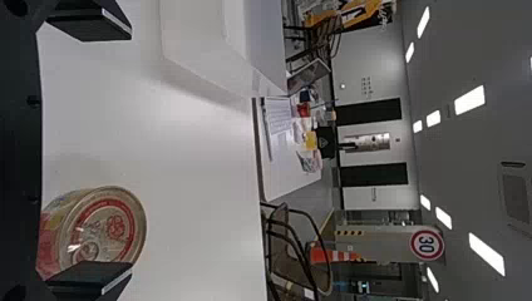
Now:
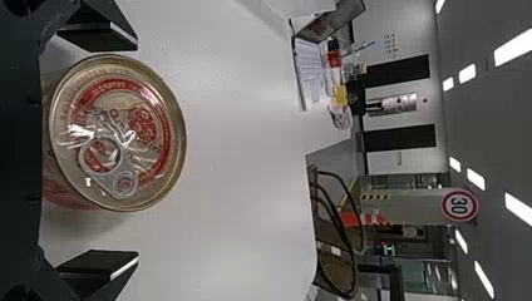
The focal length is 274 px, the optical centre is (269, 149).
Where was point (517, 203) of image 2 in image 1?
[480, 244]
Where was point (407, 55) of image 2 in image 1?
[381, 97]
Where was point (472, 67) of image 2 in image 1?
[437, 113]
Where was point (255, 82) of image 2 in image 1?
[214, 158]
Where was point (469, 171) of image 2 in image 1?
[438, 210]
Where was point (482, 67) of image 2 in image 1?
[445, 114]
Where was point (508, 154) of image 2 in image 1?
[470, 196]
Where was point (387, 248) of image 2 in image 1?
[361, 286]
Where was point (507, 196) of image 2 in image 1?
[471, 236]
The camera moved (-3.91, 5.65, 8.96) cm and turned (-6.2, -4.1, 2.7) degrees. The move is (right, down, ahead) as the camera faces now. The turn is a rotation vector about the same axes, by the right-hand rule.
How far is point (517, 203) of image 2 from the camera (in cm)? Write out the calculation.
In image 1: (480, 244)
Lens distortion: small
With the camera's turn undone = (480, 244) rotated by (6.2, 4.1, -2.7) degrees = (510, 206)
Shift in x = 510 - 517 = -7 px, too small to triangulate
Depth by eye ~ 387.4 cm
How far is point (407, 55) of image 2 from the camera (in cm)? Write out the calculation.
In image 1: (381, 97)
Lens distortion: small
With the camera's turn undone = (381, 97) rotated by (6.2, 4.1, -2.7) degrees = (405, 57)
Shift in x = 405 - 407 = -2 px, too small to triangulate
Depth by eye ~ 708.1 cm
